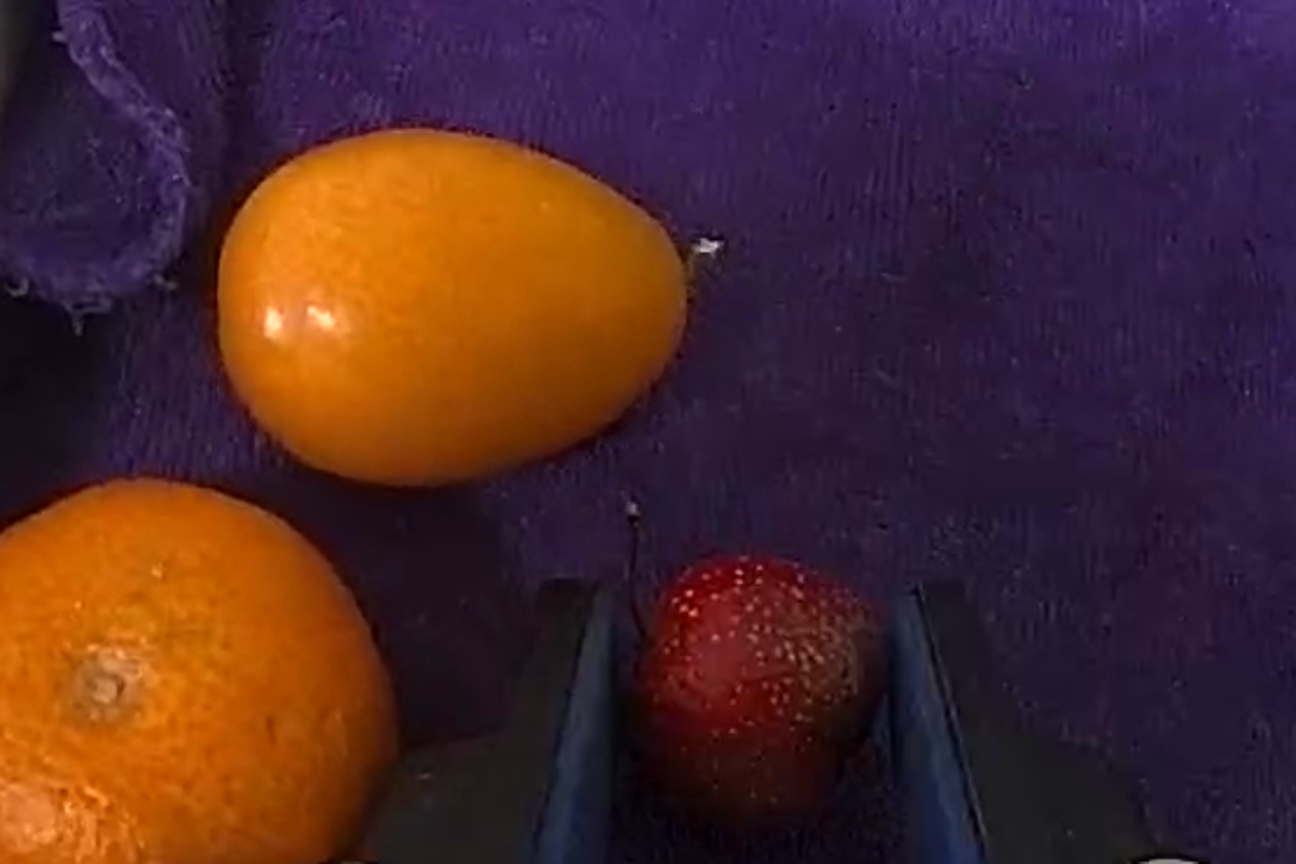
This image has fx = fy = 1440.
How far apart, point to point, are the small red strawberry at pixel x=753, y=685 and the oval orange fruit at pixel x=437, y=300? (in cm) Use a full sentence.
The distance from the small red strawberry at pixel x=753, y=685 to the oval orange fruit at pixel x=437, y=300 is 4.0 cm.
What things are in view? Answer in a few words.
Two orange fruits, a small red fruit, gripper jaws, purple cloth
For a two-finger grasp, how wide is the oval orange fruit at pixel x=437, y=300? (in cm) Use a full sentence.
The breadth of the oval orange fruit at pixel x=437, y=300 is about 4.1 cm.
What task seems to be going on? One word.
Grasping
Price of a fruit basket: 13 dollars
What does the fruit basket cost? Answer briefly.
13 dollars
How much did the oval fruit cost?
I can't tell its cost from the photo.
